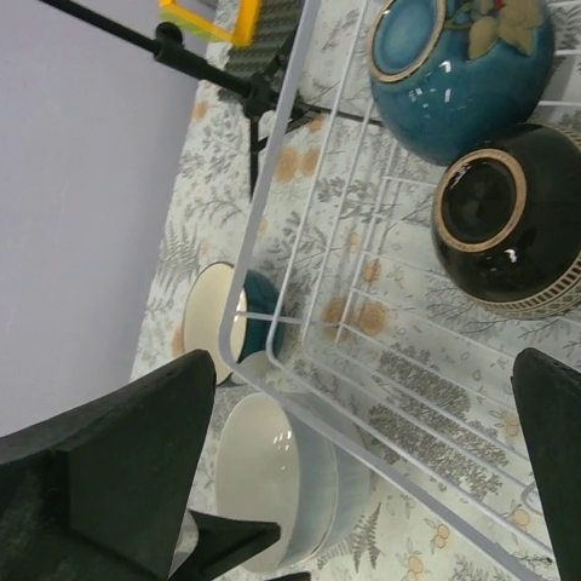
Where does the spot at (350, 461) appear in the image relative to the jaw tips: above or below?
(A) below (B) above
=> A
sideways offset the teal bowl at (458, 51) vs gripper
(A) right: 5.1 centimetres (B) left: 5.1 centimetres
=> A
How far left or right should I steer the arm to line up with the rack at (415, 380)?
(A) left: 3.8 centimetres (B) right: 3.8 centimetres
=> B
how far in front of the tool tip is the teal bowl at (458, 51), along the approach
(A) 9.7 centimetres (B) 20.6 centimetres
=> B
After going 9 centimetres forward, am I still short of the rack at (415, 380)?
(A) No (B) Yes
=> B
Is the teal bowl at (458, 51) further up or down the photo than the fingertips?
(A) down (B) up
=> B
